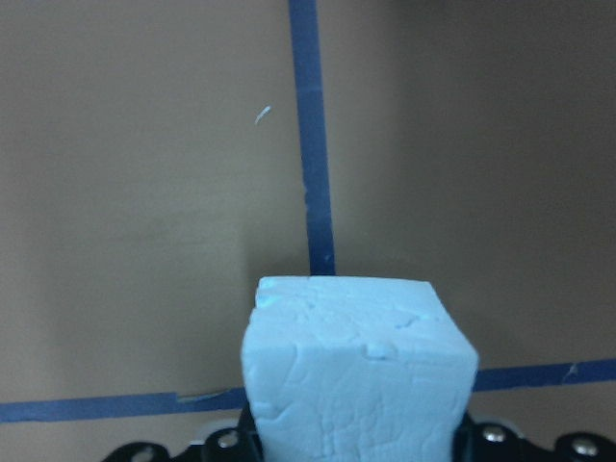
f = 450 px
The z-distance from the camera to the spot at (120,266) is 7 in.
Comparing the spot at (259,151) and the spot at (255,427), the smaller distance from the camera belongs to the spot at (255,427).
Between the spot at (385,388) and the spot at (512,88), the object deeper in the scene is the spot at (512,88).
The camera sees the spot at (565,78) at a depth of 7 in.
In camera coordinates, the spot at (502,88) has a depth of 7 in.
The real-world distance between the spot at (502,88) and the spot at (385,388) is approximately 5 in.
